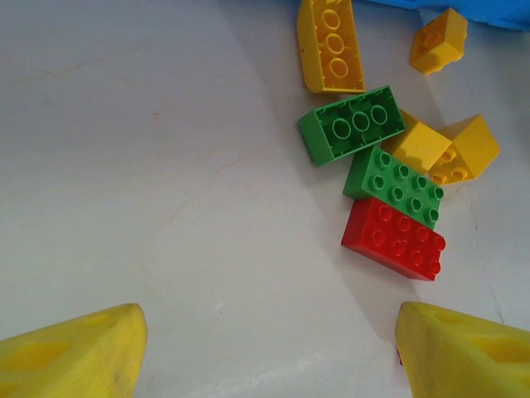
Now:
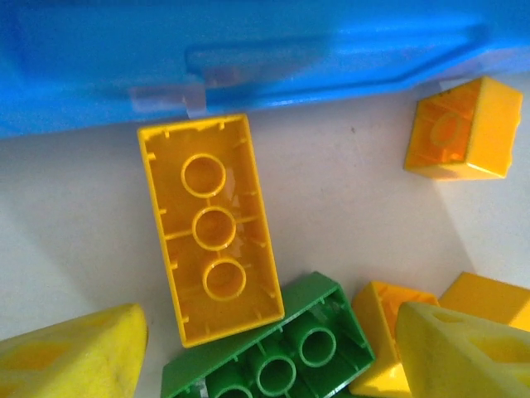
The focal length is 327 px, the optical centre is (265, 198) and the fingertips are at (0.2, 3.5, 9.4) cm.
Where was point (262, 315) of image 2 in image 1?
[356, 88]
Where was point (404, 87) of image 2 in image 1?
[414, 7]
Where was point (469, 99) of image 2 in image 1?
[443, 21]
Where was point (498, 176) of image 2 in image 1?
[458, 55]
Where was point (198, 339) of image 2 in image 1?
[329, 87]
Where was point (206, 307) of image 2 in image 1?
[331, 77]
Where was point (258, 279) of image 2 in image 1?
[353, 73]
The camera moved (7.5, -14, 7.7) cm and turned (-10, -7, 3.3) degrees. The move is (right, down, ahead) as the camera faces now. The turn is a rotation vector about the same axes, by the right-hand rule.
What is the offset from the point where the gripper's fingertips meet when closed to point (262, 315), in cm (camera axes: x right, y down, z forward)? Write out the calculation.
Same point in image 1: (356, 88)
Lens distortion: small
With the camera's turn undone = (356, 88) rotated by (10, 7, -3.3) degrees = (401, 6)
Shift in y = 6 - 315 = -309 px
Pixels from centre = 6 - 198 = -192 px
Depth = (focal length * move down - pixels from centre * move ahead) / shift = (327 * (-14) - (-192) * 7.7) / (-309) = (-4578 - (-1478.4)) / (-309) = -3099.6 / (-309) = 10.0 cm
Right of the camera = (x - centre x) * depth / focal length = (262 - 265) * 10.0 / 327 = -0.1 cm
Down from the camera = (y - centre y) * depth / focal length = (315 - 198) * 10.0 / 327 = 3.6 cm
Offset = (right, down, depth) - fingertips = (-0.1, 3.6, 10.0) - (0.2, 3.5, 9.4) = (-0.3, 0.1, 0.6) cm
Between the fingers? maybe
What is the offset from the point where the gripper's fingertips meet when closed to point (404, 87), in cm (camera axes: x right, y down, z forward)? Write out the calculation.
Same point in image 1: (414, 7)
Lens distortion: small
With the camera's turn undone = (414, 7) rotated by (10, 7, -3.3) degrees = (475, -110)
Shift in y = -110 - 87 = -197 px
Pixels from centre = -110 - 198 = -308 px
Depth = (focal length * move down - pixels from centre * move ahead) / shift = (327 * (-14) - (-308) * 7.7) / (-197) = (-4578 - (-2371.6)) / (-197) = -2206.4 / (-197) = 11.2 cm
Right of the camera = (x - centre x) * depth / focal length = (404 - 265) * 11.2 / 327 = 4.8 cm
Down from the camera = (y - centre y) * depth / focal length = (87 - 198) * 11.2 / 327 = -3.8 cm
Offset = (right, down, depth) - fingertips = (4.8, -3.8, 11.2) - (0.2, 3.5, 9.4) = (4.6, -7.3, 1.8) cm
Between the fingers? no
